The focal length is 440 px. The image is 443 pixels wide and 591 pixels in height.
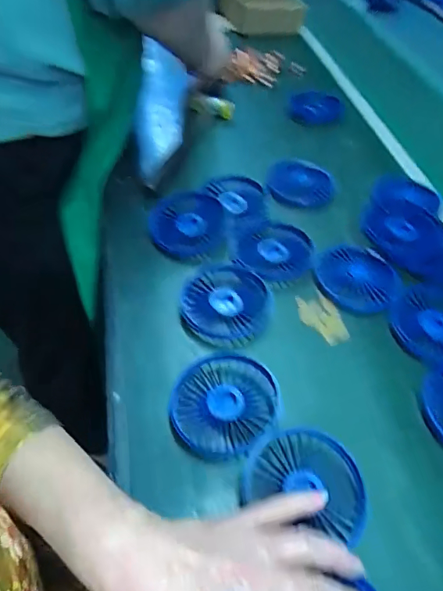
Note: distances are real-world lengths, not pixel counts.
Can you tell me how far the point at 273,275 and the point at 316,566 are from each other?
26.5cm

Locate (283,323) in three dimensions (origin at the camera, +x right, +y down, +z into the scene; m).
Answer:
(0.060, 0.027, 0.430)

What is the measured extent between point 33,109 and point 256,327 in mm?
323

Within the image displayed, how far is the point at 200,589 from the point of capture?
9.14 inches

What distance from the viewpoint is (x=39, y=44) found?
0.413m

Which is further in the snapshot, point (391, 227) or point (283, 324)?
point (391, 227)

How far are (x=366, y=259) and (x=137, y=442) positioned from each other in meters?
0.301

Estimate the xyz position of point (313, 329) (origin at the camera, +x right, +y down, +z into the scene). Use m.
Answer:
(0.090, 0.033, 0.432)

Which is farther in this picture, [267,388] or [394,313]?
[394,313]

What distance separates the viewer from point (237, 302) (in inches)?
17.06

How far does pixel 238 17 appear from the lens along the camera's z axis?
2.784ft

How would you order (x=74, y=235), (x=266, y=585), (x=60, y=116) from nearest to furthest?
(x=266, y=585) < (x=60, y=116) < (x=74, y=235)

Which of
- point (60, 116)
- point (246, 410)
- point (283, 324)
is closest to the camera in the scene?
point (246, 410)

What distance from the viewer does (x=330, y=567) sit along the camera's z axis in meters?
0.265

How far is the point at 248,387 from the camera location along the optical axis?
0.369 meters

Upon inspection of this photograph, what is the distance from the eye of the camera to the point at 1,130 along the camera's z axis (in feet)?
1.507

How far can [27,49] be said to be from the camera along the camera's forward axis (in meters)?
0.409

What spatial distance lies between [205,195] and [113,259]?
0.427 ft

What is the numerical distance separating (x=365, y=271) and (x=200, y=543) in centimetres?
31.9

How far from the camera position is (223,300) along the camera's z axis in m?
0.432

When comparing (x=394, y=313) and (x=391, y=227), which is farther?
(x=391, y=227)

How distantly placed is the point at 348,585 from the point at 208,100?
60.9 cm

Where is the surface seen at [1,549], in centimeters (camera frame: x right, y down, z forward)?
(-11.7, 13.5, 23.5)
